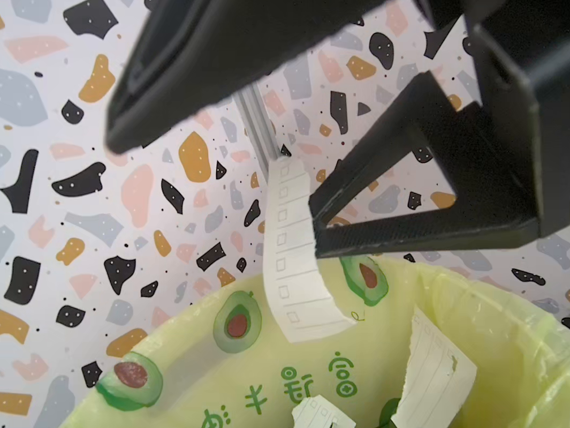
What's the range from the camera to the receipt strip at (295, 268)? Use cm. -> 12.2 cm or so.
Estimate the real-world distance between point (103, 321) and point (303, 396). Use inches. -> It comes to 11.5 in.
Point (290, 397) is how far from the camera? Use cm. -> 25.5 cm from the camera.
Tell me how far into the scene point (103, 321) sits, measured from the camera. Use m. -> I'd estimate 0.433 m.
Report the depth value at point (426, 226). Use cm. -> I'd say 10.7 cm.
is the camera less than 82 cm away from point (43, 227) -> yes
